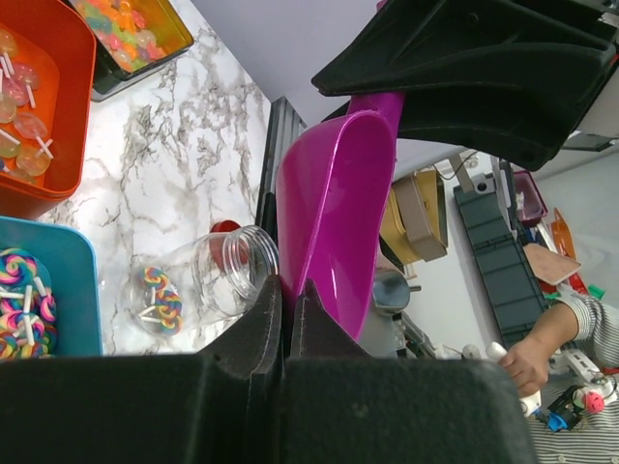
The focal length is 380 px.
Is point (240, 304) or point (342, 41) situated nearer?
point (240, 304)

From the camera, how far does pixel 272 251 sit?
0.33m

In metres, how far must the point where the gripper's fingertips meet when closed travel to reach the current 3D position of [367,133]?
0.07

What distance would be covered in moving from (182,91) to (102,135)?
17.8 cm

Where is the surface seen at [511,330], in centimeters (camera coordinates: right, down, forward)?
(120.8, 56.8, 228.2)

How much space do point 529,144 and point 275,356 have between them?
0.599 ft

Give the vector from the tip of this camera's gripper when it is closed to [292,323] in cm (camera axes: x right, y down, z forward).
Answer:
(0.1, 0.3, -5.3)

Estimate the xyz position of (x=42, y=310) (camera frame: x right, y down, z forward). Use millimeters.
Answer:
(-182, 50, 253)

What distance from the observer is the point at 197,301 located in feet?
1.05

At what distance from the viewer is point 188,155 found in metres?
0.48

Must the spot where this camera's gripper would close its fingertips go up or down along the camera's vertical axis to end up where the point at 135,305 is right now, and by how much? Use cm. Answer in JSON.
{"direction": "down", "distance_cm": 4.4}

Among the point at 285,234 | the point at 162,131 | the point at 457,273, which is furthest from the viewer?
the point at 457,273

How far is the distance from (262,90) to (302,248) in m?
0.75

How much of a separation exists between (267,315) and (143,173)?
361mm

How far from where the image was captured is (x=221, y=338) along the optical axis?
86mm

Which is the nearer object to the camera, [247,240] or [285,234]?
[285,234]

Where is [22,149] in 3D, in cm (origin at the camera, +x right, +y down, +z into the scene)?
(-22.5, -6.8, 29.2)

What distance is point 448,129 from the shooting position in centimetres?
20.1

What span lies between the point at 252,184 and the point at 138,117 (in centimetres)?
20.8

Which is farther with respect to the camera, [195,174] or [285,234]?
[195,174]

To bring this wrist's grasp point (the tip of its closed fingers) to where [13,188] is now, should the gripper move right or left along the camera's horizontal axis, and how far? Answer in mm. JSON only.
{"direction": "left", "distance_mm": 181}

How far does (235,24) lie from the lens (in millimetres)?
694

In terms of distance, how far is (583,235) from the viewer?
264.6 centimetres

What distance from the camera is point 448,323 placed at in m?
2.43

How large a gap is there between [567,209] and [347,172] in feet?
10.48

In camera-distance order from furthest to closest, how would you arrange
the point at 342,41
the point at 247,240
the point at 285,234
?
the point at 342,41 → the point at 247,240 → the point at 285,234

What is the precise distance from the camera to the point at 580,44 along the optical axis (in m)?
0.15
